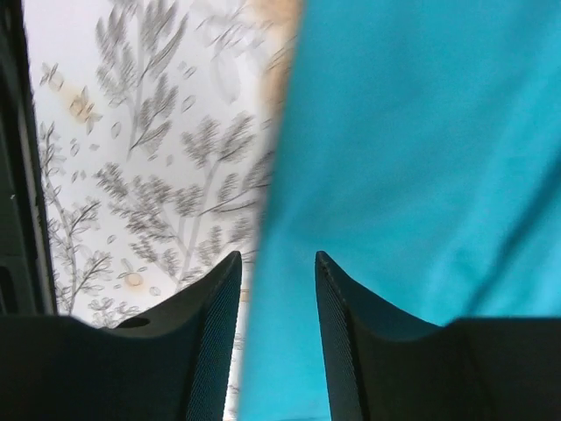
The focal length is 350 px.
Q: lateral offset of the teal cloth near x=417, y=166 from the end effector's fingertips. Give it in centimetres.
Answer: 6.7cm right
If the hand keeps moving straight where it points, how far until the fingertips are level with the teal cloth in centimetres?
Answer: ~4.2cm
